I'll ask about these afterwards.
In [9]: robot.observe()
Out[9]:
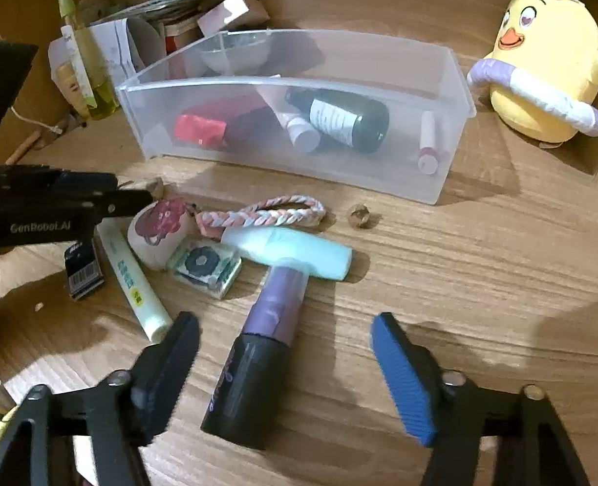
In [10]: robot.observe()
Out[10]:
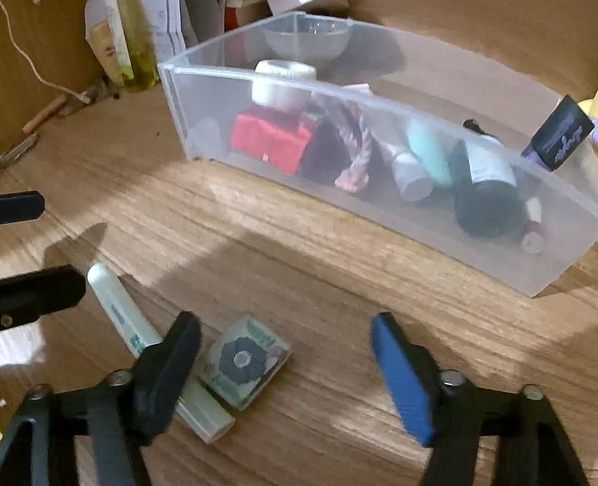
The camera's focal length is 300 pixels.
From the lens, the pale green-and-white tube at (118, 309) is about 120 mm away.
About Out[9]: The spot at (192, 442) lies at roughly 106 mm from the camera.
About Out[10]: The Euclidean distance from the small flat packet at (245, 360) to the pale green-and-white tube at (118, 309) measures 65 mm.
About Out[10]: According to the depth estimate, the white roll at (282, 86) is 126 mm from the camera.
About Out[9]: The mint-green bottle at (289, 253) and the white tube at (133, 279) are 87 mm apart.
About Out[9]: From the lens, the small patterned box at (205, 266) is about 154 mm away.
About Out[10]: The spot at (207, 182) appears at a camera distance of 193 mm.
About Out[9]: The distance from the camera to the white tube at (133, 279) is 145 mm.
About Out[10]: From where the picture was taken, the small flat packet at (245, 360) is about 111 mm away.
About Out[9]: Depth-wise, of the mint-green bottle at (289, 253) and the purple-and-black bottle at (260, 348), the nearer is the purple-and-black bottle.
